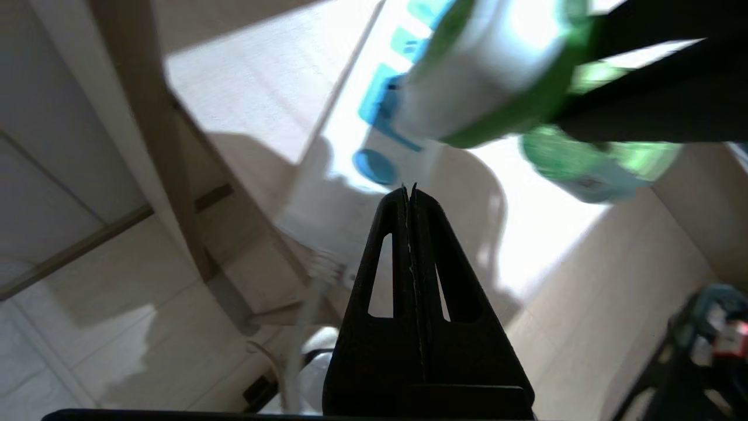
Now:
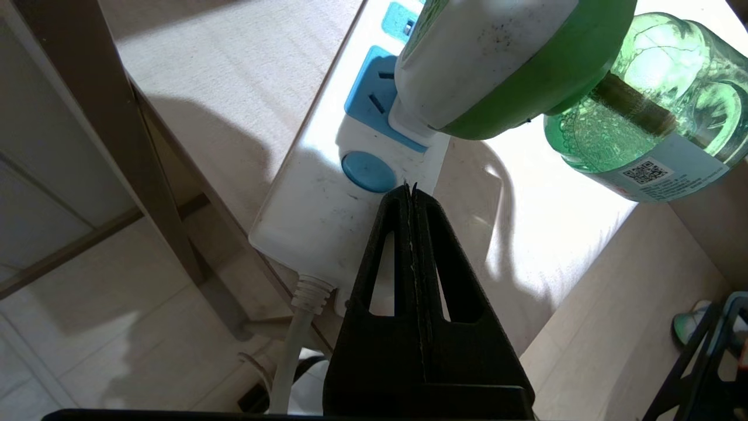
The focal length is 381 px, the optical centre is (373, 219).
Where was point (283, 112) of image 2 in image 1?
[298, 116]
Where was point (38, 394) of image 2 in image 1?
[52, 384]
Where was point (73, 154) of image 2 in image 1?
[91, 154]
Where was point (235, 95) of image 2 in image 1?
[257, 102]
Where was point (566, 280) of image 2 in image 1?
[546, 266]
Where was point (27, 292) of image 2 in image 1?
[42, 286]
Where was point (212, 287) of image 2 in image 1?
[218, 284]
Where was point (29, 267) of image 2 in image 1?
[45, 262]
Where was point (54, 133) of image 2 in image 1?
[75, 134]
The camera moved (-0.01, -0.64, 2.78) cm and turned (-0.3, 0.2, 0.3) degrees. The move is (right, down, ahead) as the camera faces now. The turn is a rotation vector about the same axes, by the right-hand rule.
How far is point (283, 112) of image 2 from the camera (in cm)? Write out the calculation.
Match in image 1: (298, 116)
Lens distortion: small
Without the rotation = (298, 116) rotated by (0.3, -0.2, -0.3) degrees = (296, 114)
Parallax in x = 296 - 283 = 13 px
Pixels from centre = 296 - 373 = -77 px
Depth = (focal length * move right - pixels from centre * move ahead) / parallax = (381 * (-0.01) - (-77) * 2.78) / 13 = (-3.81 - (-214.06)) / 13 = 210.25 / 13 = 16.2 cm
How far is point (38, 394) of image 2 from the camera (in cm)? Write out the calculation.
Match in image 1: (52, 384)
Lens distortion: small
Without the rotation = (52, 384) rotated by (0.3, -0.2, -0.3) degrees = (51, 384)
Parallax in x = 51 - 38 = 13 px
Pixels from centre = 51 - 373 = -322 px
Depth = (focal length * move right - pixels from centre * move ahead) / parallax = (381 * (-0.01) - (-322) * 2.78) / 13 = (-3.81 - (-895.16)) / 13 = 891.35 / 13 = 68.6 cm
